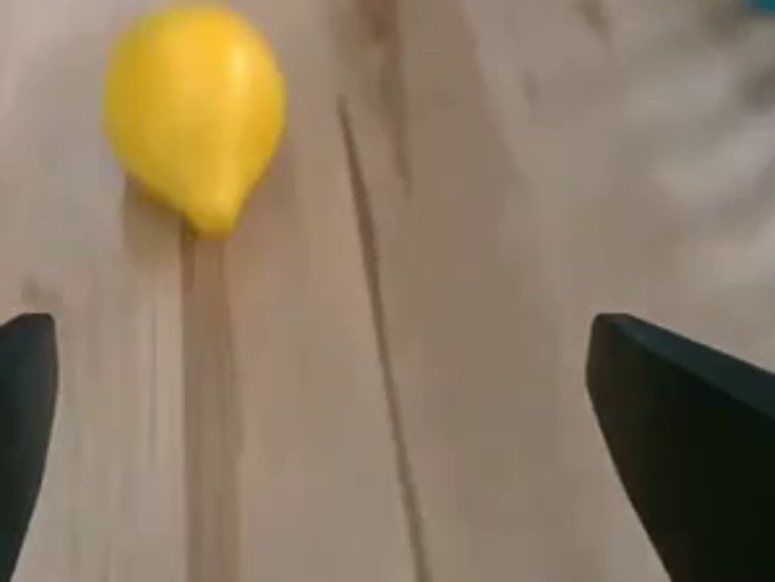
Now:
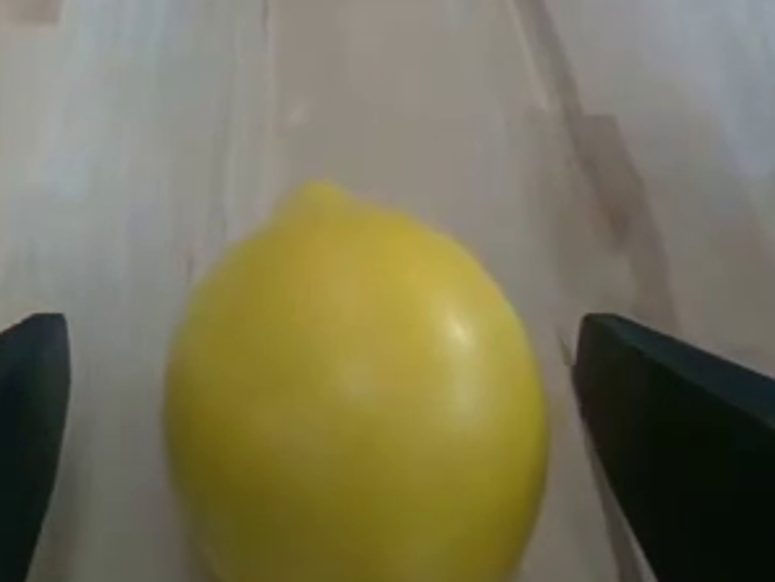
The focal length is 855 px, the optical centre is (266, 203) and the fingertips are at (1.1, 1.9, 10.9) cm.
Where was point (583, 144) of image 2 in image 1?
out of view
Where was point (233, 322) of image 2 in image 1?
[134, 63]
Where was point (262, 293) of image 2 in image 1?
[139, 57]
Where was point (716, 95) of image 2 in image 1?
out of view
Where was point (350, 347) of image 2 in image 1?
[184, 75]
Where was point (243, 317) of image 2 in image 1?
[133, 67]
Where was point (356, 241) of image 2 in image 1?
[190, 21]
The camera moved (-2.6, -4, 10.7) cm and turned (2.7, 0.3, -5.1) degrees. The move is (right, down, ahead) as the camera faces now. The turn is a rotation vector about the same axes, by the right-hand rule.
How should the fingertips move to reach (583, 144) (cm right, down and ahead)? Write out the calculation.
Same point in image 1: out of view, so can't triangulate
Depth by eye ≈ 16.2 cm
Right of the camera = (x - centre x) · depth / focal length = (583 - 266) · 16.2 / 855 = 6.0 cm
Down from the camera = (y - centre y) · depth / focal length = (144 - 203) · 16.2 / 855 = -1.1 cm
Offset = (right, down, depth) - fingertips = (6.0, -1.1, 16.2) - (1.1, 1.9, 10.9) = (4.9, -3.0, 5.3) cm
Is that point where the fingertips would close? no
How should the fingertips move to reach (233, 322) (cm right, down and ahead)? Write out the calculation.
Same point in image 1: (134, 63)
Lens distortion: small
Without the rotation = (134, 63) rotated by (-2.7, -0.3, 5.1) degrees = (141, 93)
Shift in y = 93 - 322 = -229 px
Pixels from centre = 93 - 203 = -110 px
Depth = (focal length · move down - pixels from centre · move ahead) / shift = (855 · (-4) - (-110) · 10.7) / (-229) = (-3420 - (-1177)) / (-229) = -2243 / (-229) = 9.8 cm
Right of the camera = (x - centre x) · depth / focal length = (233 - 266) · 9.8 / 855 = -0.4 cm
Down from the camera = (y - centre y) · depth / focal length = (322 - 203) · 9.8 / 855 = 1.4 cm
Offset = (right, down, depth) - fingertips = (-0.4, 1.4, 9.8) - (1.1, 1.9, 10.9) = (-1.5, -0.5, -1.1) cm
Is that point where the fingertips would close? yes
